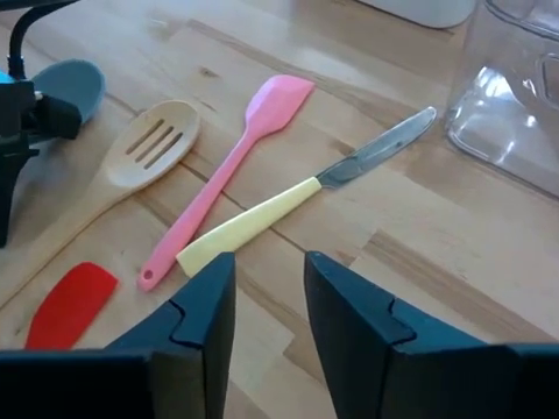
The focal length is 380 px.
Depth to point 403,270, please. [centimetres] Point 403,270 sits about 24.0 cm away.
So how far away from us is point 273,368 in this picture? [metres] It's about 0.218 m away.
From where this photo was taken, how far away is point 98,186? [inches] Close to 11.1 in.
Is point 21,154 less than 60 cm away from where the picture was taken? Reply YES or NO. YES
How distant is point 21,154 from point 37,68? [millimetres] The distance is about 154 mm.
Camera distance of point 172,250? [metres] Approximately 0.249 m.
